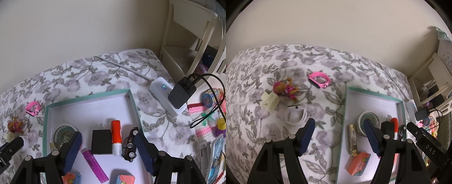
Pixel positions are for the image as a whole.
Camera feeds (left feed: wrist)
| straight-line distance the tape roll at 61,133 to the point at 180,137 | 0.29 metres |
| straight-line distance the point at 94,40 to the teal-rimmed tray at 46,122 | 0.33 metres |
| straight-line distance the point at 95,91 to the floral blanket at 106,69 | 0.09 metres |
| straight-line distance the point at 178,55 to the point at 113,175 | 0.60 metres |
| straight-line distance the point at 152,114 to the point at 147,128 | 0.04 metres |
